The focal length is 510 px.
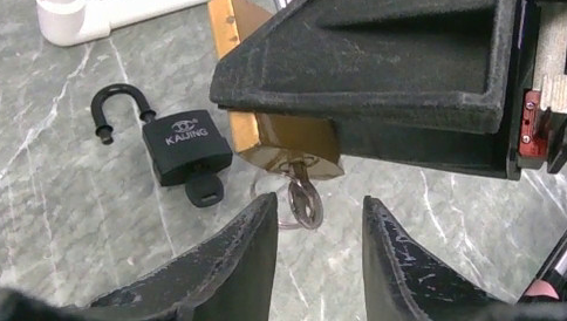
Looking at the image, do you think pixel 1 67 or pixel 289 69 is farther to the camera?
pixel 1 67

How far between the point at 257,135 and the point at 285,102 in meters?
0.016

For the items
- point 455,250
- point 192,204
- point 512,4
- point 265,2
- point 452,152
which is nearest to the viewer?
point 512,4

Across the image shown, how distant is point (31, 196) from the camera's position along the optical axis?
0.371 meters

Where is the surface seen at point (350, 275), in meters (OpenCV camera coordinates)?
(0.053, 0.089, 0.392)

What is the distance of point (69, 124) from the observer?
1.328 ft

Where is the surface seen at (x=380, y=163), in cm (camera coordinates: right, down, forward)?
(8.8, 0.2, 45.3)

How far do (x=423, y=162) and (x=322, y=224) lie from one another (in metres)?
0.230

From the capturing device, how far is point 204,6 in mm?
501

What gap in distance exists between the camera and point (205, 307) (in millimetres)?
73

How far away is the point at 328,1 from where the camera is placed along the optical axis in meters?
0.130

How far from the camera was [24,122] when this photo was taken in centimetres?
39.8

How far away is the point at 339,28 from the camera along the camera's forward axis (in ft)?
0.420

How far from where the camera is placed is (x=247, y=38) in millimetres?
140

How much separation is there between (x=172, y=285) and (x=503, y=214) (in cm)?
43.4

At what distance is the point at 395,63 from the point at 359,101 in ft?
0.045

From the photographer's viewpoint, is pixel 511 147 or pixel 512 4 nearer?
pixel 512 4

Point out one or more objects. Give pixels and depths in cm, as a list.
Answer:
- black padlock [186,144]: 38.6 cm
- key [302,199]: 16.2 cm
